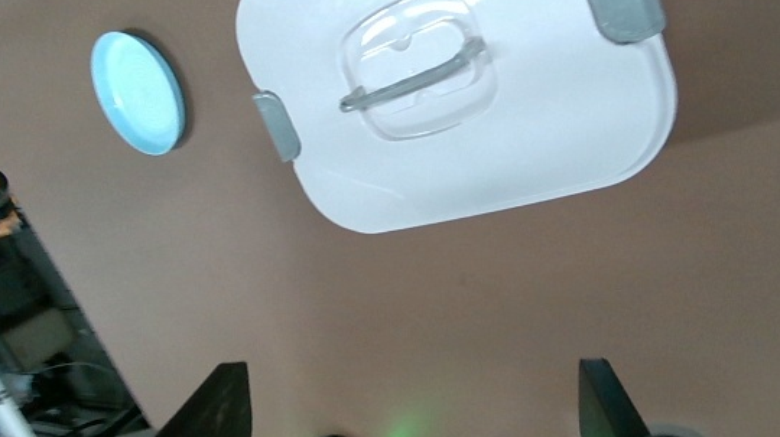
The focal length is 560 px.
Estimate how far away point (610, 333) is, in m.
0.593
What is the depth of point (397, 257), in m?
0.702
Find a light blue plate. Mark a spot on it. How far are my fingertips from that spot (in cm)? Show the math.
Where the fingertips would meet: pixel (414, 371), depth ≈ 16.4 cm
Light blue plate: pixel (137, 90), depth ≈ 82.3 cm
Ahead = object depth - fingertip depth = 82.3 - 16.4 = 65.9 cm
Right of the fingertips ≈ -45.4 cm
Down from the fingertips ≈ -17.6 cm
Straight-line distance = √(ahead² + right² + down²) = √(65.9² + (-45.4)² + (-17.6)²) = 81.9 cm
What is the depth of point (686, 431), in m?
0.586
